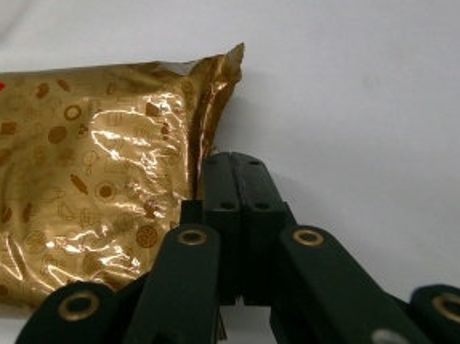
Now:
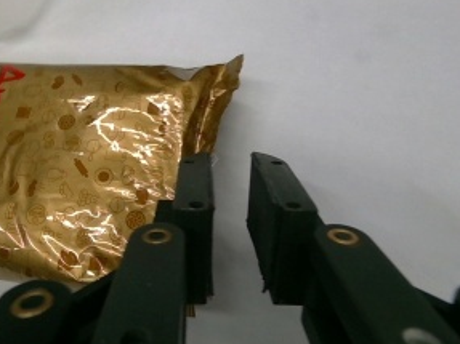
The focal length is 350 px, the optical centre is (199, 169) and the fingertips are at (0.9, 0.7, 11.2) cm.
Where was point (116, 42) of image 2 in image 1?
[100, 47]
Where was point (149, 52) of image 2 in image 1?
[140, 51]
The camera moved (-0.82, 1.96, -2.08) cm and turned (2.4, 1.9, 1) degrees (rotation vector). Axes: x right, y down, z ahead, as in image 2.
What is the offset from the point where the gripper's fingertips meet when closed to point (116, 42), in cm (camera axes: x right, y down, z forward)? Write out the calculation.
Match in image 1: (100, 47)
Lens distortion: small
With the camera's turn undone = (100, 47) rotated by (-2.4, -1.9, -1) degrees = (87, 64)
Shift in x = 87 - 116 = -29 px
Pixels from centre = 87 - 199 = -112 px
Depth = (focal length × move right - pixels from centre × move ahead) / shift = (350 × (-0.82) - (-112) × (-2.08)) / (-29) = (-287 - 232.96) / (-29) = -519.96 / (-29) = 17.9 cm
Right of the camera = (x - centre x) × depth / focal length = (116 - 199) × 17.9 / 350 = -4.2 cm
Down from the camera = (y - centre y) × depth / focal length = (42 - 169) × 17.9 / 350 = -6.5 cm
From the fingertips = (right, down, depth) - fingertips = (-4.2, -6.5, 17.9) - (0.9, 0.7, 11.2) = (-5.1, -7.2, 6.7) cm
Between the fingers? no
